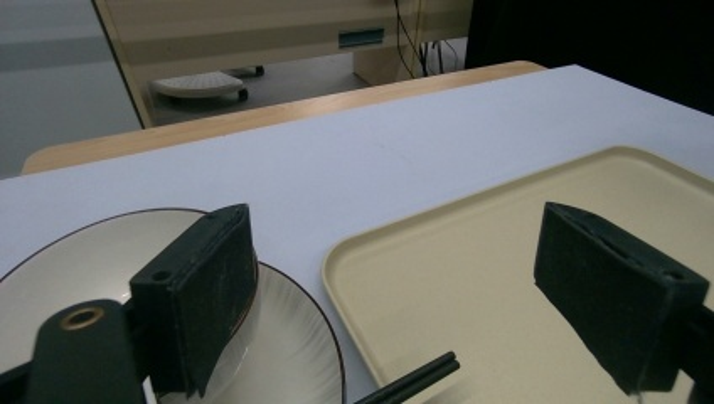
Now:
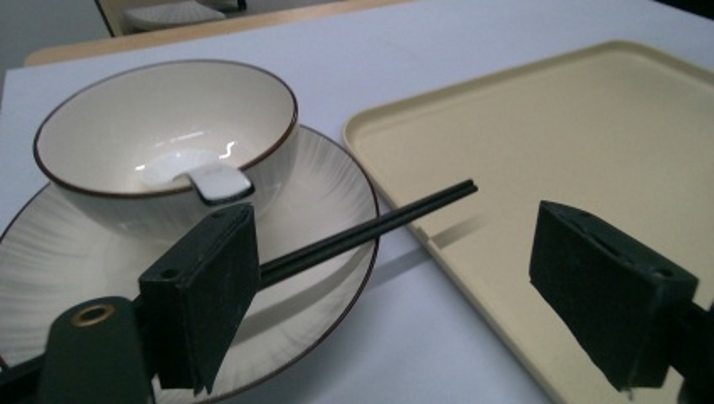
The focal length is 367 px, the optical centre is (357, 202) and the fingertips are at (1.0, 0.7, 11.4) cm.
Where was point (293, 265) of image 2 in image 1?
out of view
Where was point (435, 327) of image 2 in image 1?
out of view
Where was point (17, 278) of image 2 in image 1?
out of view
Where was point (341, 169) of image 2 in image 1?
[312, 325]
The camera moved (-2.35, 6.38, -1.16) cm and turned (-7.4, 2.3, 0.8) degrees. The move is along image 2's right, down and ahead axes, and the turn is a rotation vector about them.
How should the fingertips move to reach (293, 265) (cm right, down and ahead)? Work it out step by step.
Same point in image 1: out of view, so can't triangulate
Estimated depth ≈ 15.4 cm
Right of the camera = (x − centre x) × depth / focal length = (293 − 357) × 15.4 / 367 = -2.7 cm
Down from the camera = (y − centre y) × depth / focal length = (265 − 202) × 15.4 / 367 = 2.6 cm
Offset = (right, down, depth) − fingertips = (-2.7, 2.6, 15.4) − (1.0, 0.7, 11.4) = (-3.7, 1.9, 4.0) cm
If I closed now, would that point be between the fingertips? no
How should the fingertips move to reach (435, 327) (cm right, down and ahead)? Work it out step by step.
Same point in image 1: out of view, so can't triangulate
Estimated depth ≈ 18.3 cm
Right of the camera = (x − centre x) × depth / focal length = (435 − 357) × 18.3 / 367 = 3.9 cm
Down from the camera = (y − centre y) × depth / focal length = (327 − 202) × 18.3 / 367 = 6.2 cm
Offset = (right, down, depth) − fingertips = (3.9, 6.2, 18.3) − (1.0, 0.7, 11.4) = (2.9, 5.5, 6.9) cm
If I closed now, would that point be between the fingertips? no
